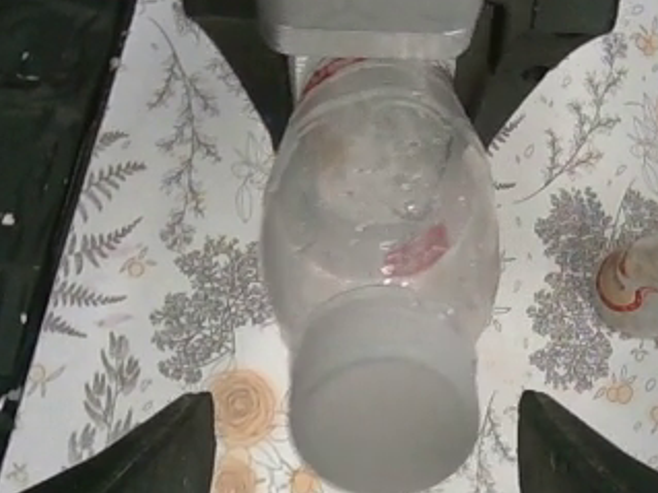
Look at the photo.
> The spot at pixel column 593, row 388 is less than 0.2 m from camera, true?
No
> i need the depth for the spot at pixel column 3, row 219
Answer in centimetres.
Close to 43.4 cm.
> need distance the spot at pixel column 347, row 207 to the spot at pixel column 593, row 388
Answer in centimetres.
~34.3 cm
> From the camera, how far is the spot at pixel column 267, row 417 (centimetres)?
It's about 43.1 cm away.
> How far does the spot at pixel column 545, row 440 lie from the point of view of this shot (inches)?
About 4.7 in from the camera.
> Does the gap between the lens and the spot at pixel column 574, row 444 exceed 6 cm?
Yes
